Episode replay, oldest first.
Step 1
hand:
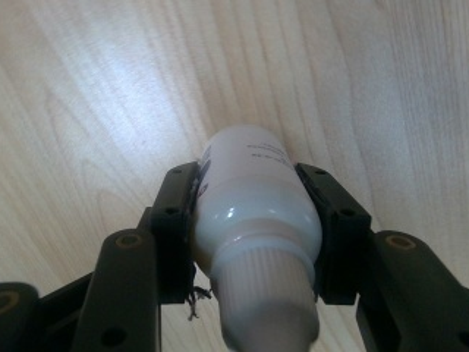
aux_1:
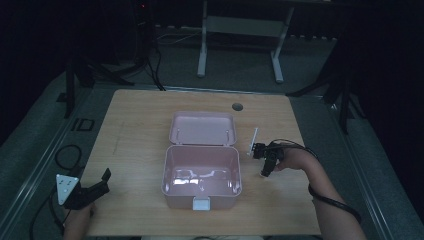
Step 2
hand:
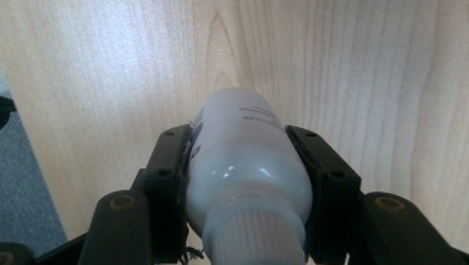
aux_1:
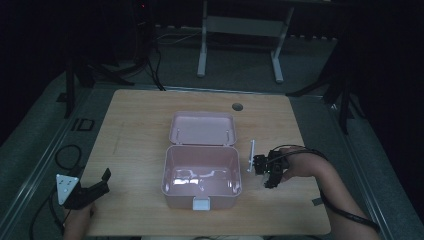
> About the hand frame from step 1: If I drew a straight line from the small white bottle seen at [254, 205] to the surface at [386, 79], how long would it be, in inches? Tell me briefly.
Estimated: 3.4 inches.
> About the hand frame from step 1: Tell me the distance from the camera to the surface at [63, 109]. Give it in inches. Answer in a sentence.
I'd estimate 4.9 inches.
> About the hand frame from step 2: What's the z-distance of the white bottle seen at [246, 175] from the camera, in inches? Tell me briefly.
Somewhere near 3.0 inches.
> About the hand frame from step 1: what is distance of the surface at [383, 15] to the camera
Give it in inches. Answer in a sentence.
The surface at [383, 15] sits about 4.6 inches away.
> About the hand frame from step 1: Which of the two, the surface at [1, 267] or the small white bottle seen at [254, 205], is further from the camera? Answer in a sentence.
That's the surface at [1, 267].
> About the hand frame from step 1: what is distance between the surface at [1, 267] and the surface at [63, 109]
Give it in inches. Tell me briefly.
About 3.7 inches, straight-line.
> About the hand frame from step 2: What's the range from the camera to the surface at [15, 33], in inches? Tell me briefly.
Around 6.3 inches.
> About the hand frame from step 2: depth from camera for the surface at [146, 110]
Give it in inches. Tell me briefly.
Roughly 7.2 inches.
